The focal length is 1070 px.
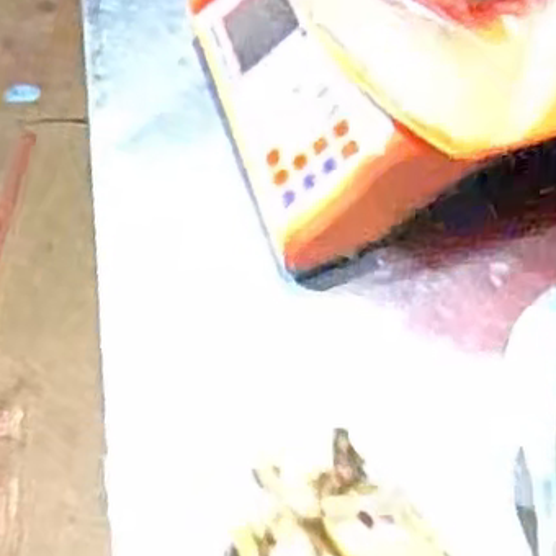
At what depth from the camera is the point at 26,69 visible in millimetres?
2039

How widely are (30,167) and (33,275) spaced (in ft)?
0.805

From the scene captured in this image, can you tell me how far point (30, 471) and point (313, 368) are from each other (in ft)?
3.146

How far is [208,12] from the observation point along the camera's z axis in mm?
780

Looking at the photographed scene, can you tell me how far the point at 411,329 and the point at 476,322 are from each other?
42 millimetres

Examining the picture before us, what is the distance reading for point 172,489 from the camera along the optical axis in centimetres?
74.0

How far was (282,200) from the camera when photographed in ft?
2.175

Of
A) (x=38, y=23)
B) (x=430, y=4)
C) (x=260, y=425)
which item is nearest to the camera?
(x=430, y=4)

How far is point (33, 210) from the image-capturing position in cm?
187.1

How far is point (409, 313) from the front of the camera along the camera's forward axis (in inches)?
26.12

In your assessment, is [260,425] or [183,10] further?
[183,10]

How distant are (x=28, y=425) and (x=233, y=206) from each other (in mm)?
951

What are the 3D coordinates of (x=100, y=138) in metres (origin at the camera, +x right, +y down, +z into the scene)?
(-0.128, -0.101, 0.771)

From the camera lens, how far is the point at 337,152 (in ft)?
2.096

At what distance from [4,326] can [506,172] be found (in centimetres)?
122.1

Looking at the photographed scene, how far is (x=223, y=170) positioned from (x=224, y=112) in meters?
0.047

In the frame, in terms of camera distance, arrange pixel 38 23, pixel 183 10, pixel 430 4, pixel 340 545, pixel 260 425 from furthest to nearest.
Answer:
pixel 38 23
pixel 183 10
pixel 260 425
pixel 430 4
pixel 340 545

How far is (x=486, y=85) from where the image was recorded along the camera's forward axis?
0.604m

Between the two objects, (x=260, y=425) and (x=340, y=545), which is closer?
(x=340, y=545)

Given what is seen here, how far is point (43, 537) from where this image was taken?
1506mm

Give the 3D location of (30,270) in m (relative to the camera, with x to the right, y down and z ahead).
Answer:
(-0.406, -0.013, 1.767)

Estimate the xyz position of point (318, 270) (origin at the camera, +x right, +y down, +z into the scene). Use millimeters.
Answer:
(25, -5, 661)

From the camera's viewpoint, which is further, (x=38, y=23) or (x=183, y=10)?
(x=38, y=23)
